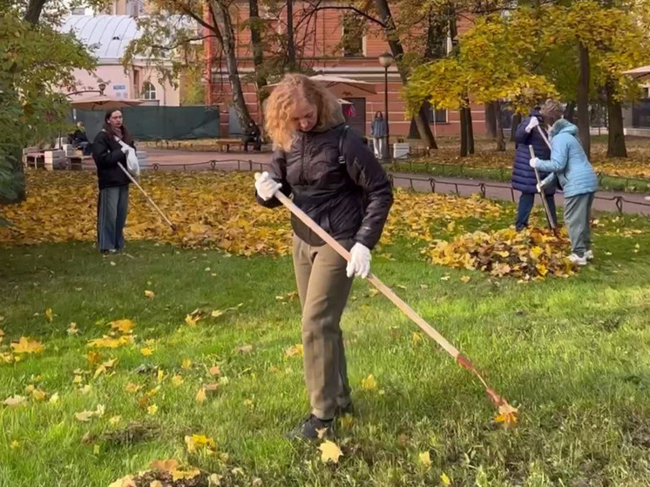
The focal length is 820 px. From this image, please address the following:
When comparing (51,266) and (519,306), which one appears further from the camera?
(51,266)

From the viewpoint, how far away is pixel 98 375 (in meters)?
5.23

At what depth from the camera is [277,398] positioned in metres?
4.51

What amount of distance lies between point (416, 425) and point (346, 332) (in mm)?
2277

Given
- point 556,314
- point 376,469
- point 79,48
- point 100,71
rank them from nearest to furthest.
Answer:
1. point 376,469
2. point 556,314
3. point 79,48
4. point 100,71

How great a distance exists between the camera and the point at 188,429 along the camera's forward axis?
411cm

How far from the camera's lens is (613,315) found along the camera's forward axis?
249 inches

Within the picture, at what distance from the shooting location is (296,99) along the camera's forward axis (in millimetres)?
3738

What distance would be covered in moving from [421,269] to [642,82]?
17812mm

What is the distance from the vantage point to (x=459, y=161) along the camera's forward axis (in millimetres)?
26141

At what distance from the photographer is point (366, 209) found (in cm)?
389

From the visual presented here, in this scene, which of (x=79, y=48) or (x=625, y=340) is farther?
(x=79, y=48)

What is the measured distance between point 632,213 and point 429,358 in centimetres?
977

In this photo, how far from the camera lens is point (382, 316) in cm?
672

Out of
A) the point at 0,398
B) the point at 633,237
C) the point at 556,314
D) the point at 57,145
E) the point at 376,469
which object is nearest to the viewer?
the point at 376,469

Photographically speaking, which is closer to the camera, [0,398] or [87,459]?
[87,459]

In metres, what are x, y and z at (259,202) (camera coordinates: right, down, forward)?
(-0.33, -0.20, 4.11)

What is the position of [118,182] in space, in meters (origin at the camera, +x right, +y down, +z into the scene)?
(-2.53, -0.75, 10.08)

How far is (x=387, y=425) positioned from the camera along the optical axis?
4027 mm

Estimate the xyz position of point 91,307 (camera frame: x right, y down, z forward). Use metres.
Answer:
(-2.10, 0.57, 7.41)

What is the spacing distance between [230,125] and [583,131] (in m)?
27.1

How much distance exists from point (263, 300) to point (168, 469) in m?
4.18

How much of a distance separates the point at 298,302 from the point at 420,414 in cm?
351
